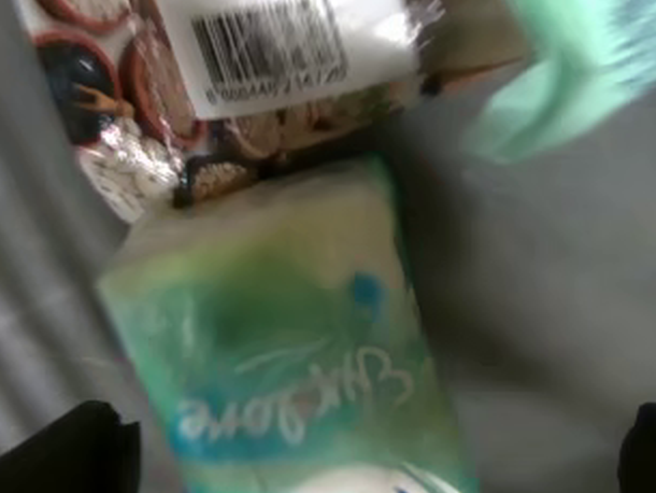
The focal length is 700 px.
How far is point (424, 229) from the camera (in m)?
0.15
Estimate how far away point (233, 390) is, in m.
0.11
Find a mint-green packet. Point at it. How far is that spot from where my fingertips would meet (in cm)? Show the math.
Where the fingertips would meet: at (349, 443), depth ≈ 9.5 cm
Mint-green packet: at (257, 291), depth ≈ 11.0 cm
Forward = object depth - fingertip depth = 11.0 - 9.5 = 1.5 cm
Right of the fingertips ≈ -1.5 cm
Down from the fingertips ≈ -1.9 cm
Distance = sqrt(forward^2 + right^2 + down^2) = sqrt(1.5^2 + (-1.5)^2 + (-1.9)^2) = 2.8 cm
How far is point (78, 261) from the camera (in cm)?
15.2
